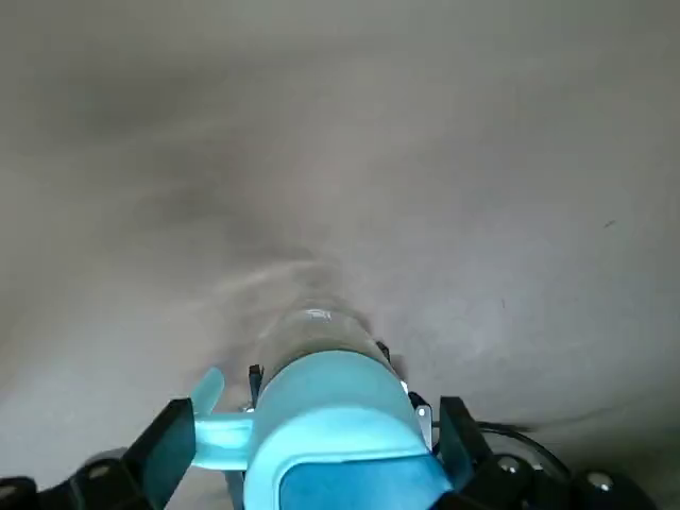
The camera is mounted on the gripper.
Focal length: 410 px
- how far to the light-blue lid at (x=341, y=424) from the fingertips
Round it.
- 3cm
